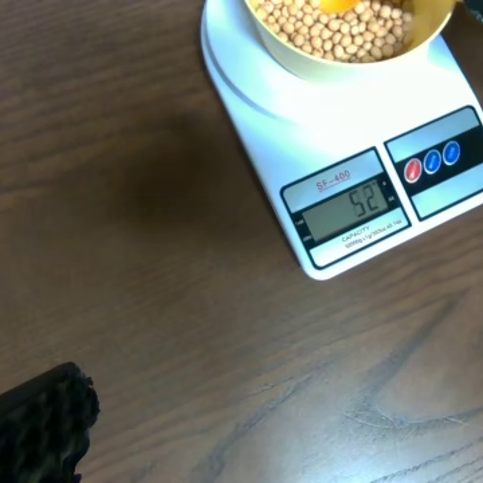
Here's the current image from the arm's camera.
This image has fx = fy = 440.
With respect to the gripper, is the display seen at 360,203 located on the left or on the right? Right
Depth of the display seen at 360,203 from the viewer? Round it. 27 cm
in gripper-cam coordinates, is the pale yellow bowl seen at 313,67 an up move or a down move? Up
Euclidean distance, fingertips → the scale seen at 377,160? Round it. 20 cm
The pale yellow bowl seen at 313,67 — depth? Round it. 22 cm
